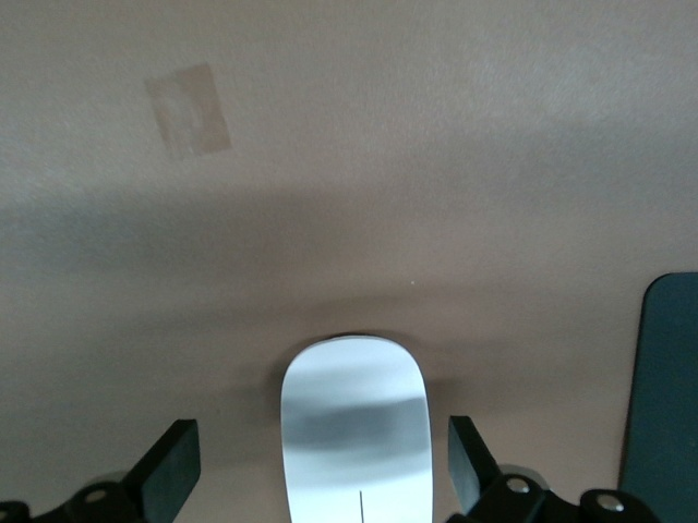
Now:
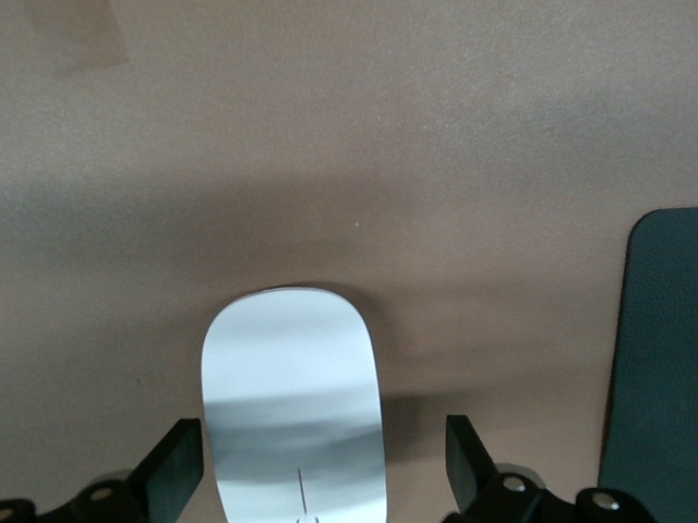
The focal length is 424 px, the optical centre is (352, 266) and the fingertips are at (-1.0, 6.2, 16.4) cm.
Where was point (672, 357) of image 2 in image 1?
[682, 400]
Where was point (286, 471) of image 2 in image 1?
[349, 491]
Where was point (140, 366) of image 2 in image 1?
[222, 397]
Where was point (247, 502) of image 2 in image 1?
[313, 516]
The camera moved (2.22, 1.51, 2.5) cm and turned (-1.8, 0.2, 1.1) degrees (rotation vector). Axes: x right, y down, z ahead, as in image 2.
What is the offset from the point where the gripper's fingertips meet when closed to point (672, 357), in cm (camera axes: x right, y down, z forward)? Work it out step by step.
In image 1: (682, 400)
Lens distortion: small
Without the rotation = (682, 400) rotated by (1.8, -0.2, -1.1) degrees = (679, 379)
Shift in y = 379 − 357 = 22 px
Pixels from centre = 379 − 266 = 113 px
Depth = (focal length × move down − pixels from centre × move ahead) / shift = (424 × 1.51 − 113 × 2.5) / 22 = (640.24 − 282.5) / 22 = 357.74 / 22 = 16.3 cm
Right of the camera ≈ 12.5 cm
Down from the camera ≈ 3.6 cm
From the fingertips = (right, down, depth) − fingertips = (12.5, 3.6, 16.3) − (-1.0, 6.2, 16.4) = (13.5, -2.6, -0.1) cm
Between the fingers? no
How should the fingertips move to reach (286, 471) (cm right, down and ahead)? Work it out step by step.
In image 1: (349, 491)
Lens distortion: small
Without the rotation = (349, 491) rotated by (1.8, -0.2, -1.1) degrees = (352, 474)
Shift in x = 352 − 286 = 66 px
Pixels from centre = 352 − 352 = 0 px
Depth = (focal length × move right − pixels from centre × move ahead) / shift = (424 × 2.22 − 0 × 2.5) / 66 = (941.28 − 0) / 66 = 941.28 / 66 = 14.3 cm
Right of the camera = (x − centre x) × depth / focal length = (286 − 352) × 14.3 / 424 = -2.2 cm
Down from the camera = (y − centre y) × depth / focal length = (471 − 266) × 14.3 / 424 = 6.9 cm
From the fingertips = (right, down, depth) − fingertips = (-2.2, 6.9, 14.3) − (-1.0, 6.2, 16.4) = (-1.2, 0.7, -2.1) cm
Between the fingers? yes
